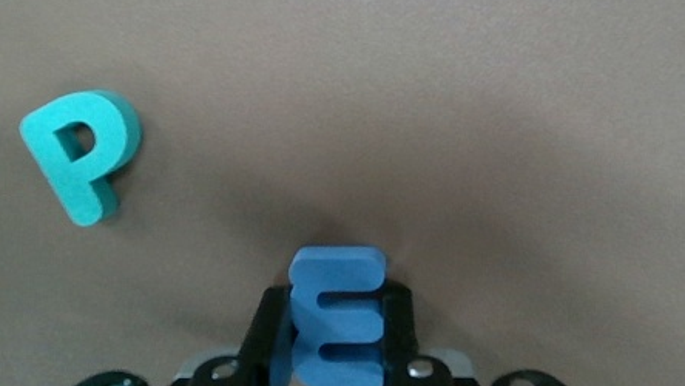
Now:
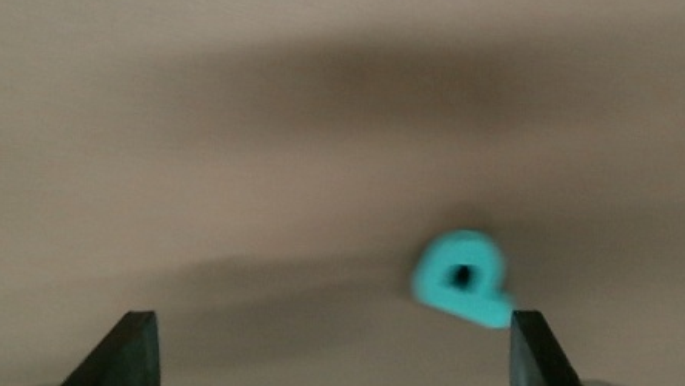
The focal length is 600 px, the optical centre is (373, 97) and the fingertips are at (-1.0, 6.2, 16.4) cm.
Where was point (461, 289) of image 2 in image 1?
[66, 147]
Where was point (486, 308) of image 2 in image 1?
[81, 192]
